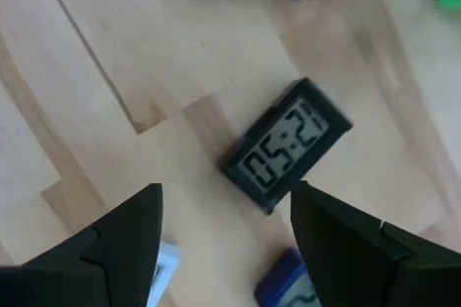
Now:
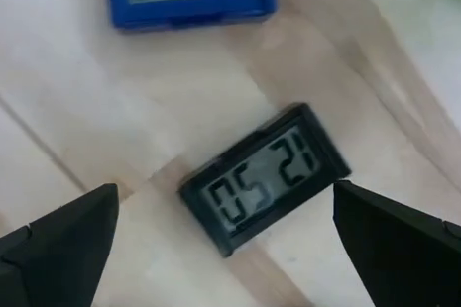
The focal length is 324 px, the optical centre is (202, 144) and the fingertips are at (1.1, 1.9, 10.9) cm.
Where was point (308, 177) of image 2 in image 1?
[320, 136]
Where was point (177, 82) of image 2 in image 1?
[223, 33]
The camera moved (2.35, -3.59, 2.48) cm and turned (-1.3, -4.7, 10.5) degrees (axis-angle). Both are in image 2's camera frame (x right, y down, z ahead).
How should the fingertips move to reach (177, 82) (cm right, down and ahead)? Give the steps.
Match in image 1: (223, 33)
Lens distortion: small
With the camera's turn undone = (223, 33) rotated by (1.3, 4.7, -10.5) degrees = (228, 20)
Disparity in y = 20 - 82 = -62 px
Pixels from centre = 20 - 144 = -124 px
Depth = (focal length * move down - pixels from centre * move ahead) / disparity = (324 * (-3.59) - (-124) * 2.48) / (-62) = (-1163.16 - (-307.52)) / (-62) = -855.64 / (-62) = 13.8 cm
Right of the camera = (x - centre x) * depth / focal length = (177 - 202) * 13.8 / 324 = -1.1 cm
Down from the camera = (y - centre y) * depth / focal length = (82 - 144) * 13.8 / 324 = -2.6 cm
Offset = (right, down, depth) - fingertips = (-1.1, -2.6, 13.8) - (1.1, 1.9, 10.9) = (-2.2, -4.5, 2.9) cm
Between the fingers? no
